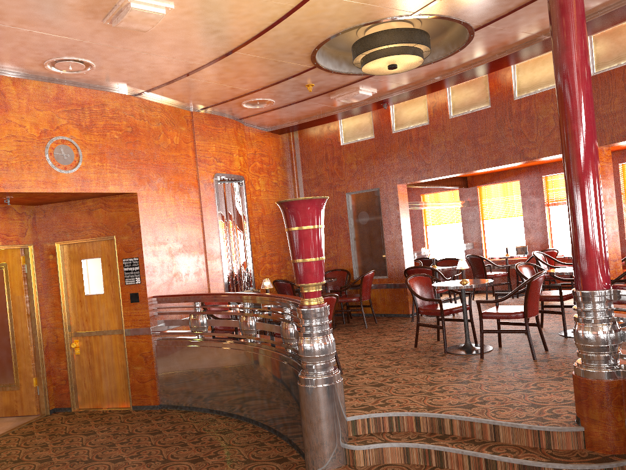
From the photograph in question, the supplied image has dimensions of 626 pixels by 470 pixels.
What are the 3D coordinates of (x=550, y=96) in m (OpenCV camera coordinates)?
(2.84, -1.74, 6.47)

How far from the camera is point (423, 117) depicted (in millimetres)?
7967

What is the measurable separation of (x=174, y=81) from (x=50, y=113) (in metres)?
1.31

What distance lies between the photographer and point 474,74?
6673 mm

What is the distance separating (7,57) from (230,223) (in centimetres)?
364

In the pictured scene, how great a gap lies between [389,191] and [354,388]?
4.31m

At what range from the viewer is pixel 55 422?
5.99 m

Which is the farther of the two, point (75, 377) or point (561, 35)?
point (75, 377)

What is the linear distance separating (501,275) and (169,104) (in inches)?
238

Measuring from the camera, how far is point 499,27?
528 cm

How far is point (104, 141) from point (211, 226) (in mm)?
1846

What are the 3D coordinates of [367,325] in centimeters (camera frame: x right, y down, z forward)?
(80, 122, 794)

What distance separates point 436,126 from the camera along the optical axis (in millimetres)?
7801

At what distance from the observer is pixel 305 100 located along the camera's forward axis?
7250 mm

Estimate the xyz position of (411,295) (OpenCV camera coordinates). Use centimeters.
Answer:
(152, 83, 842)

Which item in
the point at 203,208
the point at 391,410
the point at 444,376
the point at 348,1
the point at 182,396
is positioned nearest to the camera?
the point at 391,410

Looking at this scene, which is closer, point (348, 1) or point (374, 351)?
point (348, 1)

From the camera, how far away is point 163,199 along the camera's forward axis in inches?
255

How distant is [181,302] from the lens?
5.99 metres

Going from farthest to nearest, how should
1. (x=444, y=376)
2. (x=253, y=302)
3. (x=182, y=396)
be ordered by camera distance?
(x=182, y=396) > (x=253, y=302) > (x=444, y=376)

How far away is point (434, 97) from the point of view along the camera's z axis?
778cm

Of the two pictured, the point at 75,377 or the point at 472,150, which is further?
the point at 472,150

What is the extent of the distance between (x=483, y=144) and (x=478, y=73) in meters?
1.01
